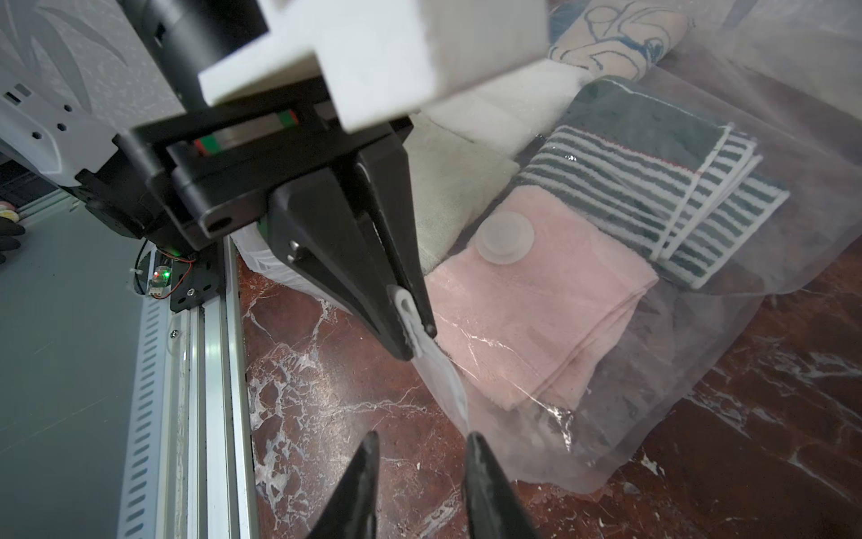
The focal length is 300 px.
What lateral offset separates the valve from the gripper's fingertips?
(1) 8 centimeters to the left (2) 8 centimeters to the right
(2) 8 centimeters to the right
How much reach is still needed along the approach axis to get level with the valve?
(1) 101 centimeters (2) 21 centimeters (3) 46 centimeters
(2) 21 centimeters
